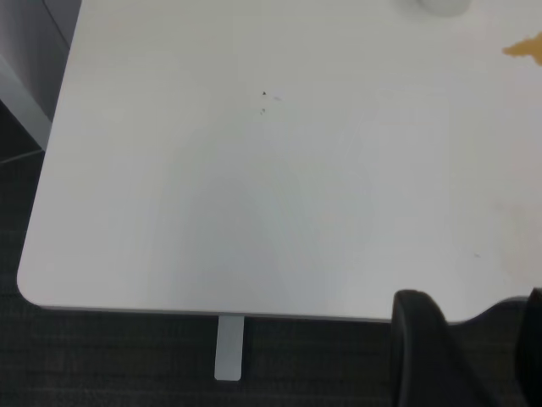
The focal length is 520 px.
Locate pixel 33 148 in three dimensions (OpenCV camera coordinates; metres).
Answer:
(-0.719, -0.181, 1.550)

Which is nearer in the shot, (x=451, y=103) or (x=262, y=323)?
(x=451, y=103)

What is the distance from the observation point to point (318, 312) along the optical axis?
0.469m

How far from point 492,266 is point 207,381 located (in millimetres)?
954

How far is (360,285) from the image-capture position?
1.568ft

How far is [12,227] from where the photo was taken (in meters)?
1.447

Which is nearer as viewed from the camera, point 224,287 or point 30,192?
point 224,287

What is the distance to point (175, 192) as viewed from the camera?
20.37 inches

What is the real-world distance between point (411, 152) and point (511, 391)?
96.9 centimetres

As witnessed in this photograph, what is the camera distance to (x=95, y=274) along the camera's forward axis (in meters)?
0.486

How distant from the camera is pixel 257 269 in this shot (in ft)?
1.592

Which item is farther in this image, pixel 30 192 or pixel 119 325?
pixel 30 192

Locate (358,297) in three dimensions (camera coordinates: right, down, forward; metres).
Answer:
(0.075, 0.080, 0.474)

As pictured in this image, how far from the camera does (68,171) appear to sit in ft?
1.730

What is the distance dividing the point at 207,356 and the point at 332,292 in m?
0.906

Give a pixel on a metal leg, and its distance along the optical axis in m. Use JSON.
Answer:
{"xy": [229, 348], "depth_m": 1.288}

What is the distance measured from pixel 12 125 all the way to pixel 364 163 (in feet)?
4.568

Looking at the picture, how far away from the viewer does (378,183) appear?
0.518 metres
